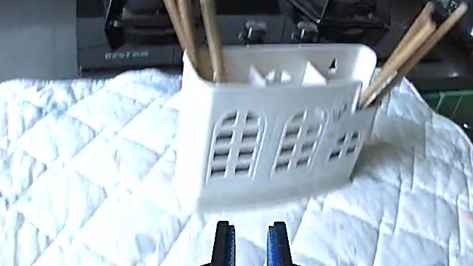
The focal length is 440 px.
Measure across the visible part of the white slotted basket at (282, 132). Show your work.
Physical size ≈ 15.2 cm
Opposite edges: (274, 45), (277, 201)
Size in the image = √((277 - 274)² + (201 - 45)²) = 156 px
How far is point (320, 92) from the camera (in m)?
0.361
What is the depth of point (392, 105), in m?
0.635
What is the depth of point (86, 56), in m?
0.646
